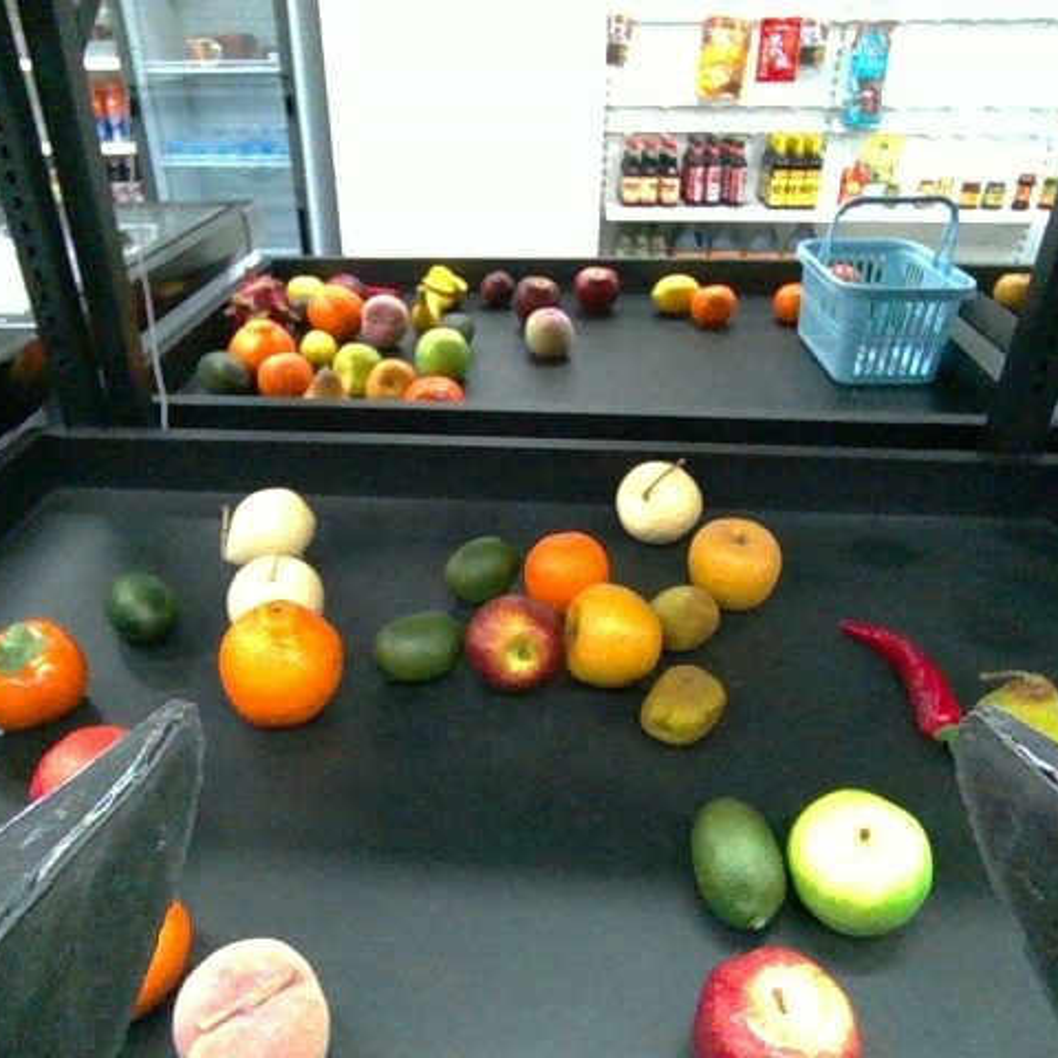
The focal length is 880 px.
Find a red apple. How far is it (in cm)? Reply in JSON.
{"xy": [772, 1003], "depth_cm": 43.6}
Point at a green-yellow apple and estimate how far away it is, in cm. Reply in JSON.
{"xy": [860, 849], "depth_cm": 52.2}
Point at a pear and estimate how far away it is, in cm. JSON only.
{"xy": [1032, 699], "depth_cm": 60.7}
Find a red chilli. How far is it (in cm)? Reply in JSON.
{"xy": [929, 688], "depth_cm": 69.8}
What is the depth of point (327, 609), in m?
0.853
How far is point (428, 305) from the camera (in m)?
1.506
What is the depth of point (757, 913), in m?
0.528
